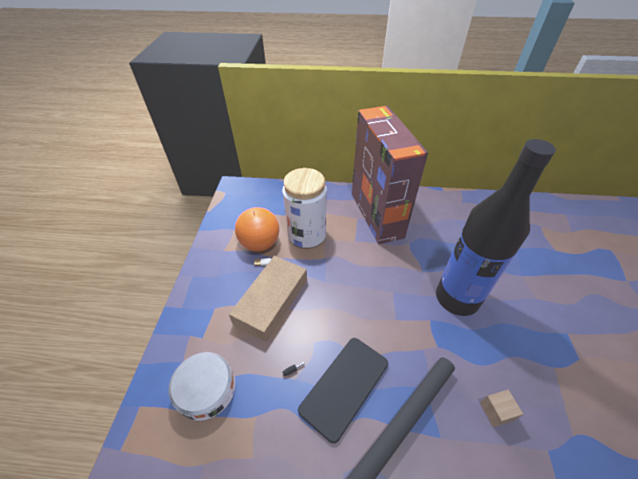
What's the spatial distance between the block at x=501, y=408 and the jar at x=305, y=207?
As the crow flies, the block at x=501, y=408 to the jar at x=305, y=207 is 404 millimetres.

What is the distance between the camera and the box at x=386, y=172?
The distance from the camera to the box at x=386, y=172 is 564 millimetres.

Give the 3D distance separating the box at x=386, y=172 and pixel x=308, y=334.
The Euclidean distance from the box at x=386, y=172 to pixel x=308, y=334 measures 293 millimetres.

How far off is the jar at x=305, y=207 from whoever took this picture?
The jar at x=305, y=207 has a depth from the camera of 585 millimetres.

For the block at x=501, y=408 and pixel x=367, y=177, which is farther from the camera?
Of the two, the block at x=501, y=408 and pixel x=367, y=177, the farther is pixel x=367, y=177.

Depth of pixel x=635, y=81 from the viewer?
Pixel x=635, y=81 is at a depth of 728 millimetres.

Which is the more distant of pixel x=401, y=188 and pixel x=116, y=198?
Of pixel x=401, y=188 and pixel x=116, y=198, the camera is farther from pixel x=116, y=198.

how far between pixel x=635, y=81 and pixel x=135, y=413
distance from pixel x=635, y=81 to pixel x=135, y=413 is roughly 1124 millimetres

